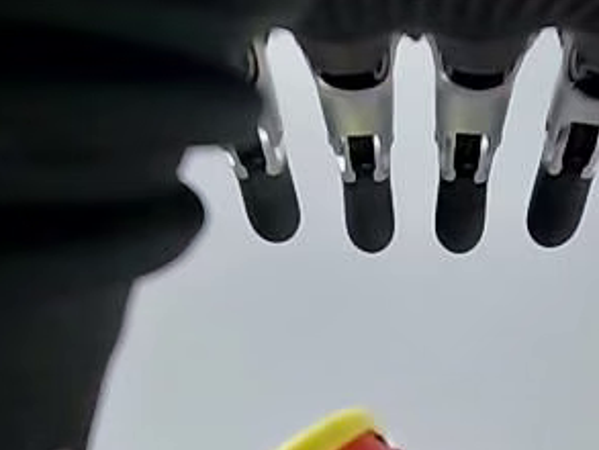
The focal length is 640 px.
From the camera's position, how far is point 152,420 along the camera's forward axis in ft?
1.997

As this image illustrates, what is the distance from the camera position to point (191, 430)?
60.8cm

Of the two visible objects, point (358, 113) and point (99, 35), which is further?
point (358, 113)

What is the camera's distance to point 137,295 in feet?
2.238

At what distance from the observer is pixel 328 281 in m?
0.739

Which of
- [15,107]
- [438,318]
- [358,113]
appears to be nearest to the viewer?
[15,107]

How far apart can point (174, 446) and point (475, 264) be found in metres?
0.428

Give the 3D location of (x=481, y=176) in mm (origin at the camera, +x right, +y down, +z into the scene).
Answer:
(50, -13, 177)

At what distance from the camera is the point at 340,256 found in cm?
76.5

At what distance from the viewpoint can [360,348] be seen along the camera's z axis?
69.2cm

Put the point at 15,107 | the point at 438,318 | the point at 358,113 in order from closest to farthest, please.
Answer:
the point at 15,107, the point at 358,113, the point at 438,318

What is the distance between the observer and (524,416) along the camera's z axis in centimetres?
68.7

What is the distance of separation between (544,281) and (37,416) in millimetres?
837

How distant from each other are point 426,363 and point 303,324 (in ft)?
0.473

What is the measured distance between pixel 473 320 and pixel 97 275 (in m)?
0.733

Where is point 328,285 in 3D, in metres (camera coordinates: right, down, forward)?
(0.031, 0.067, 0.735)

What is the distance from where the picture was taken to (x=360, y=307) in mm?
725

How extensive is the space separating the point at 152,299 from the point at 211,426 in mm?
146

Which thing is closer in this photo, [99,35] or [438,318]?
[99,35]

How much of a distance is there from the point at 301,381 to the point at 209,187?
25.8cm

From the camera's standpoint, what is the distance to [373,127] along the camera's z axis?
6.20 inches

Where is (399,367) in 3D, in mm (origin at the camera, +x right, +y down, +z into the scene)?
(108, 153, 689)
